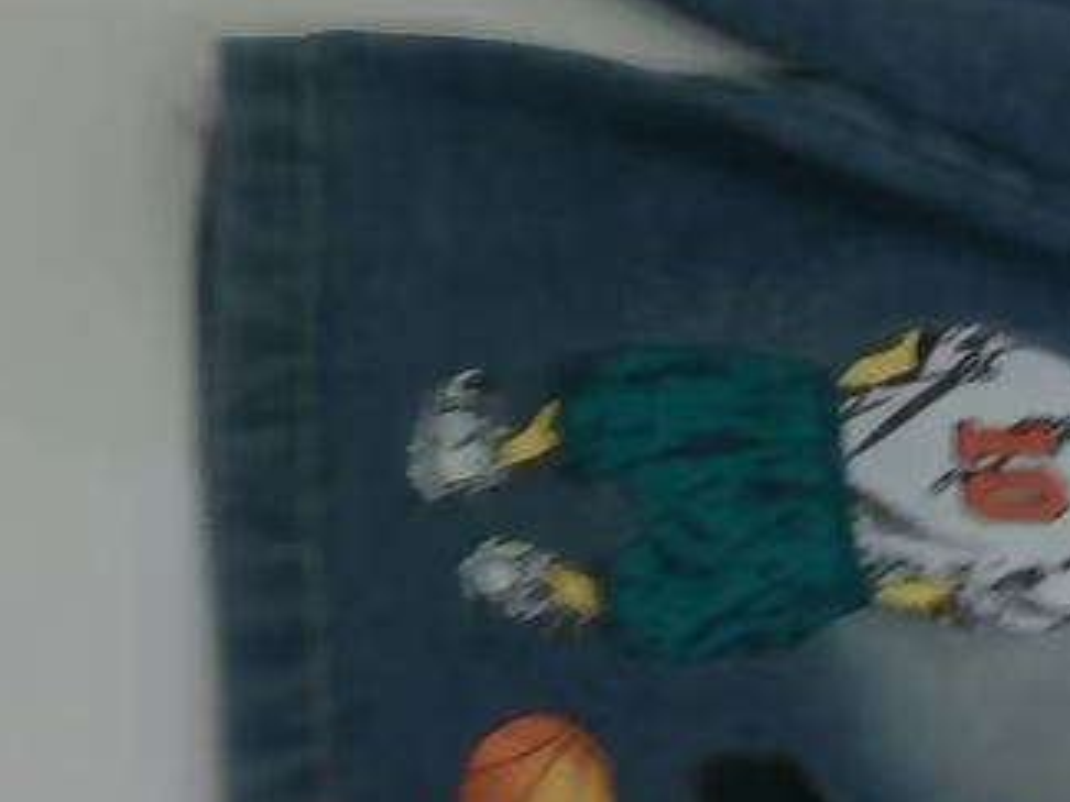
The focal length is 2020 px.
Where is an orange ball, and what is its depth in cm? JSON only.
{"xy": [533, 797], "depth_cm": 36.3}
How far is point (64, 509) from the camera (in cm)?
36.8
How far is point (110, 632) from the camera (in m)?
0.362
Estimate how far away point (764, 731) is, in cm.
37.7
